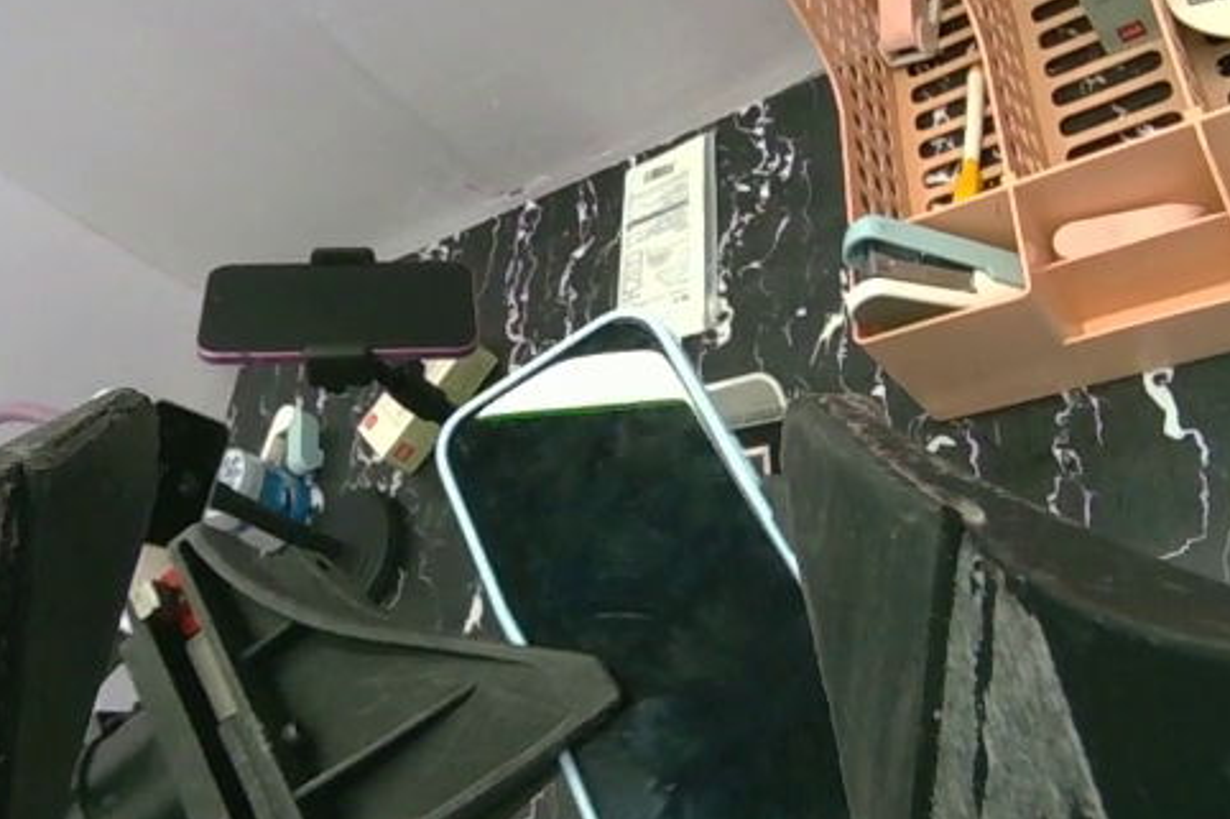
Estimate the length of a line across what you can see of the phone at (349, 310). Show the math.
Actual size ≈ 14.3 cm
Edge pixels: (202, 313), (472, 308)
Apparent size = √((472 − 202)² + (313 − 308)²) = 270 px
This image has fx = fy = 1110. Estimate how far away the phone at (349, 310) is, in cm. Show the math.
Distance = focal length × actual size / apparent size = 1110 × 14.3 / 270 = 58.8 cm
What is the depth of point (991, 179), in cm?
63.1
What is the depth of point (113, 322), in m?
1.09
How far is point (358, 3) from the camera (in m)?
0.81
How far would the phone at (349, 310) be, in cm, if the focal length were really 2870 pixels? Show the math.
Distance = focal length × actual size / apparent size = 2870 × 14.3 / 270 = 152.0 cm
